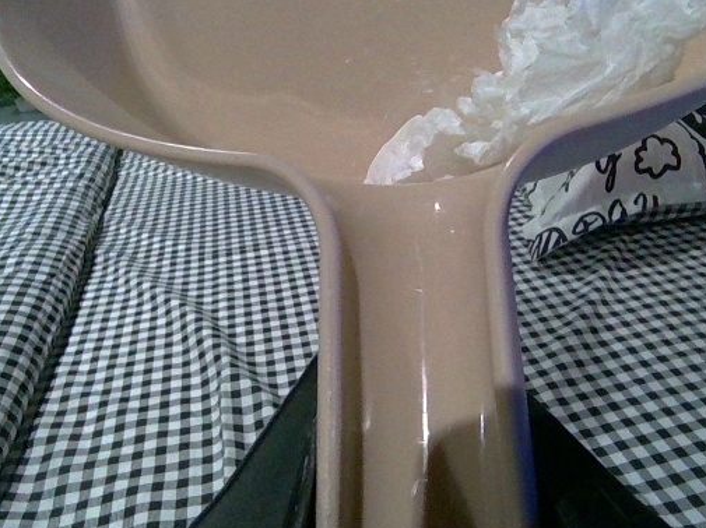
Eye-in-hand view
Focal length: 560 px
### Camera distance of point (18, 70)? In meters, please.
Roughly 0.133 meters

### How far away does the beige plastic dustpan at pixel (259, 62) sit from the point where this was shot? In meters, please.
Roughly 0.181 meters

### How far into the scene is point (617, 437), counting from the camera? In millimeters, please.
Roughly 502 millimeters

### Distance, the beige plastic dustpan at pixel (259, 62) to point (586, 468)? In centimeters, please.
Roughly 15.5 centimeters

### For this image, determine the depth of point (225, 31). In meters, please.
Roughly 0.185 meters

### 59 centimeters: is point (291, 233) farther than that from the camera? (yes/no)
Yes

